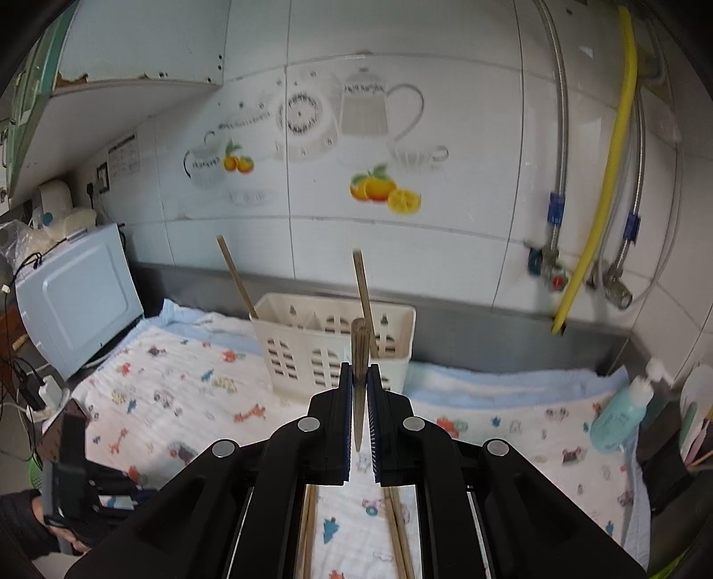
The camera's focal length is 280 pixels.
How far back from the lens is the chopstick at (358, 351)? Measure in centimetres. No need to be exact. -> 11 cm
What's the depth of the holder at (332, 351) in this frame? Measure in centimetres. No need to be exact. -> 31 cm
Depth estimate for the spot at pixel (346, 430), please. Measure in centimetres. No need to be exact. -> 8 cm
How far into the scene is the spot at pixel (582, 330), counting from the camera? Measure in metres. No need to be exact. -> 0.34 m
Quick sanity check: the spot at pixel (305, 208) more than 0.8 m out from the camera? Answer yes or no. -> No
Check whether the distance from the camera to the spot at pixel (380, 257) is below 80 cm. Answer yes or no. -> Yes
